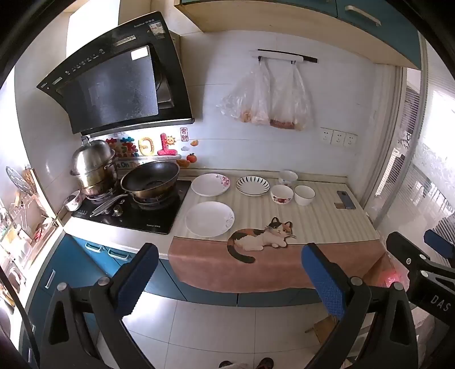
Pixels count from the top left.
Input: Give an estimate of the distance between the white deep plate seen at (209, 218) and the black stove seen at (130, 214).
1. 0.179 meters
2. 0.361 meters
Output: 2. 0.361 meters
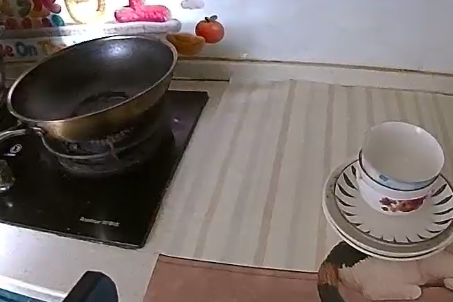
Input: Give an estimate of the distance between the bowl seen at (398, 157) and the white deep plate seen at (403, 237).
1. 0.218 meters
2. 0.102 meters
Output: 2. 0.102 meters
